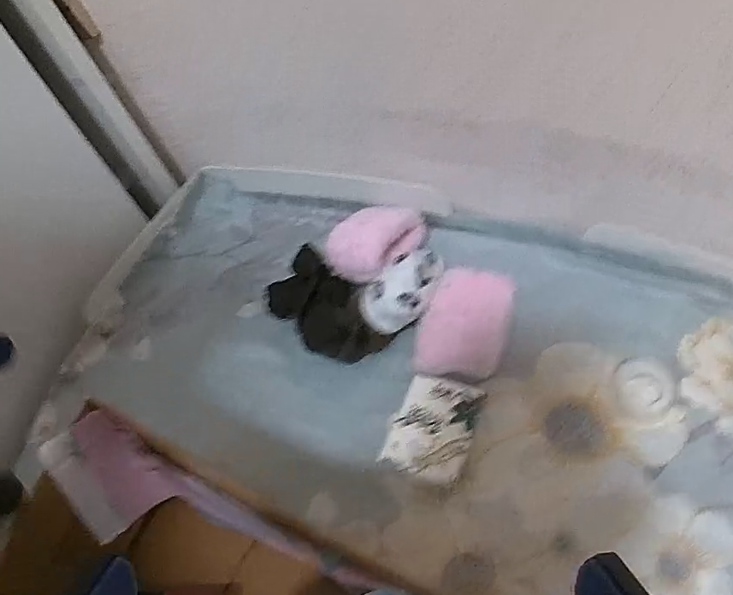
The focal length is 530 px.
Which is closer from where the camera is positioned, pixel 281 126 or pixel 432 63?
pixel 432 63

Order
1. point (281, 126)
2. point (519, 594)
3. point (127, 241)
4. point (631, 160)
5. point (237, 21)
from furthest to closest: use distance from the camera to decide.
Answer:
1. point (127, 241)
2. point (281, 126)
3. point (237, 21)
4. point (631, 160)
5. point (519, 594)

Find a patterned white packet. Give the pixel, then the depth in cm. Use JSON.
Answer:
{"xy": [432, 427], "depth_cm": 30.8}

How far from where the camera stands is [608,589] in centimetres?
8.3

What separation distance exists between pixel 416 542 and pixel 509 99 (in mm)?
272

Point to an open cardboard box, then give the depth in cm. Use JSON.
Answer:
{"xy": [24, 550], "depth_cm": 24.2}

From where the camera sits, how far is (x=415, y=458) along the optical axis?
298 mm

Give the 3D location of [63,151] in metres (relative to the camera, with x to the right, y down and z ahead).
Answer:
(-0.286, -0.156, 0.438)

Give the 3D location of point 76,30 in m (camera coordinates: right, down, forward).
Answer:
(-0.260, -0.267, 0.394)

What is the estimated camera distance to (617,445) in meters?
0.27

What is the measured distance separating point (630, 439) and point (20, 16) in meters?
0.58

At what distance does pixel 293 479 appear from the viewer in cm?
31.0

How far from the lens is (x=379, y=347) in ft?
1.14

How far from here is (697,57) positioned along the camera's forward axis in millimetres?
218

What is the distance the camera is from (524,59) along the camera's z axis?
28.1 centimetres

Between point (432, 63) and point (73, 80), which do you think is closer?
point (432, 63)

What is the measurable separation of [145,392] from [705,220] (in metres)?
0.43

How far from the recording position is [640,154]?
285 mm

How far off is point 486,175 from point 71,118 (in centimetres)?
39.1
